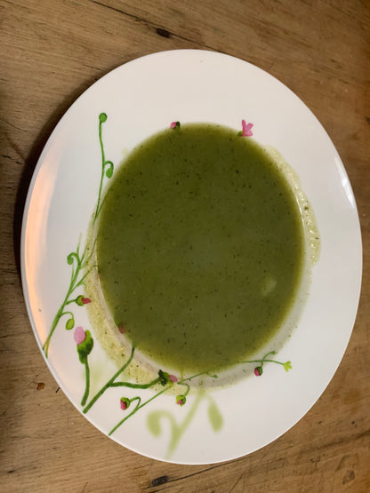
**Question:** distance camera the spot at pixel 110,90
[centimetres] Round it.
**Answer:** 38

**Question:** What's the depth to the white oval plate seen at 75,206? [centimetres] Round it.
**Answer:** 38

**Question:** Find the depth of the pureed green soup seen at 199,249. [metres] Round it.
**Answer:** 0.41

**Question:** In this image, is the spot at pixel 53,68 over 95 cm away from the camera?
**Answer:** No.

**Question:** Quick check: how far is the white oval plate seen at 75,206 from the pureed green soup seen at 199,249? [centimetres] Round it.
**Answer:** 8

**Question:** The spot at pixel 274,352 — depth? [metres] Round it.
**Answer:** 0.42

